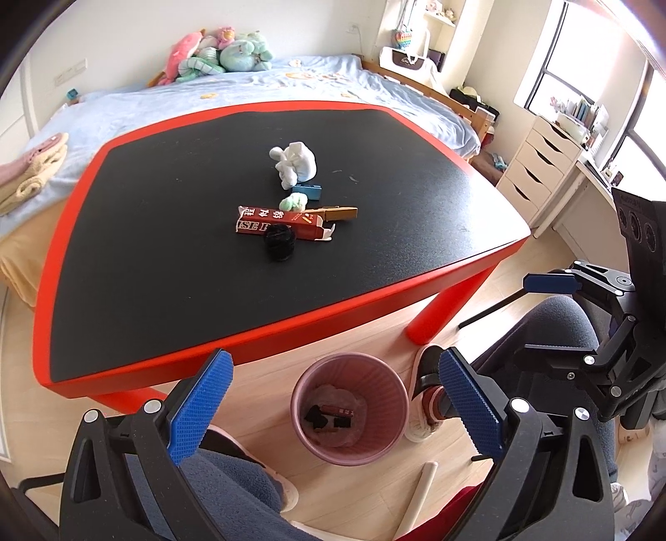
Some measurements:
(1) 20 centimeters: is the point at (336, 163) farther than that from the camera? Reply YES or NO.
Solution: YES
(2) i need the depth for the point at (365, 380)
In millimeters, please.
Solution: Roughly 513 millimeters.
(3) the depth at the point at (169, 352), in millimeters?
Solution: 155 millimeters, roughly.
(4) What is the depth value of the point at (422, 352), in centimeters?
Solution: 67.1 centimeters from the camera.
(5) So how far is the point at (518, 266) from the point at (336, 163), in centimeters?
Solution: About 116.4 centimeters.
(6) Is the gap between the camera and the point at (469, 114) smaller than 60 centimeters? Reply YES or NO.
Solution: NO
